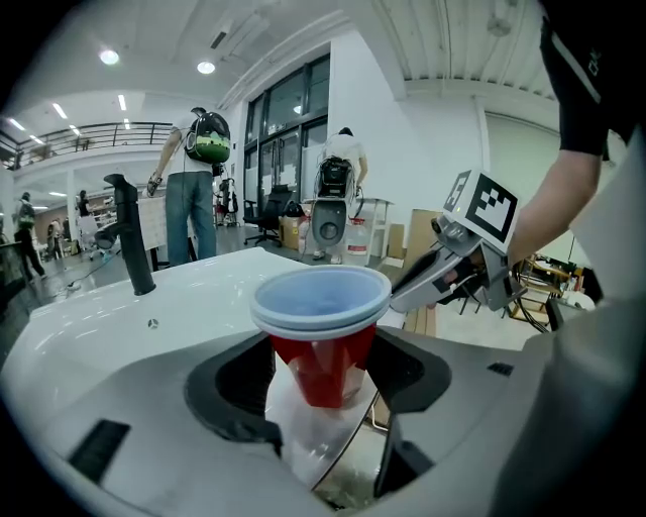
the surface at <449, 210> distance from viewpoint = 0.14 meters
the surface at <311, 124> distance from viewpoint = 2.80 meters
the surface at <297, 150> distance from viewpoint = 3.10 meters
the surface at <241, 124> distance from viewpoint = 3.69 meters
